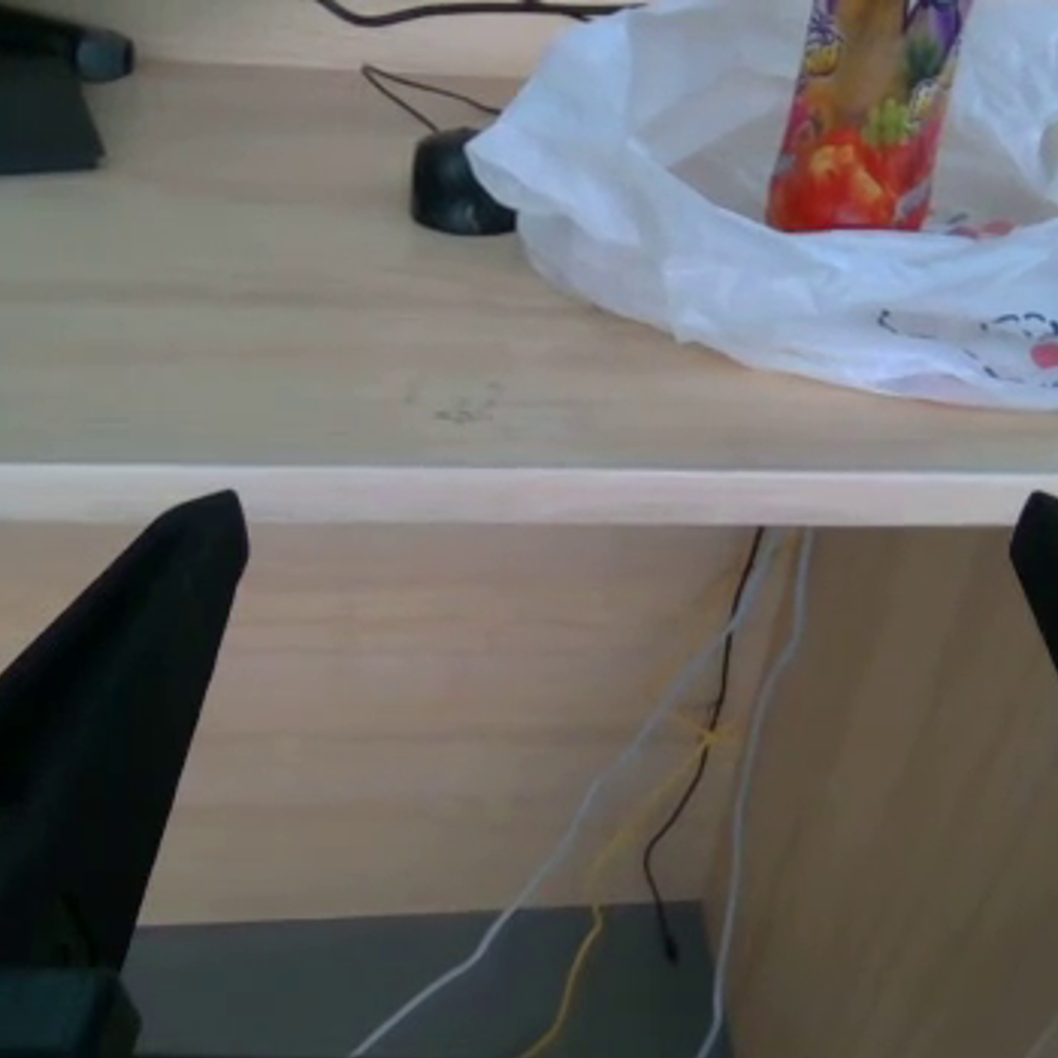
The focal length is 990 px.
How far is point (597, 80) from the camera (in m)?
0.298
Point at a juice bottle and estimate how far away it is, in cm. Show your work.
Position in the image: (884, 43)
Endpoints: (795, 98), (940, 129)
Apparent size = √((940 - 795)² + (129 - 98)²) = 148 px
Actual size ≈ 5.6 cm
Distance = focal length · actual size / apparent size = 990 · 5.6 / 148 = 37.5 cm
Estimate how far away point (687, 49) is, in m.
0.416
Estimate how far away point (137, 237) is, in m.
0.390
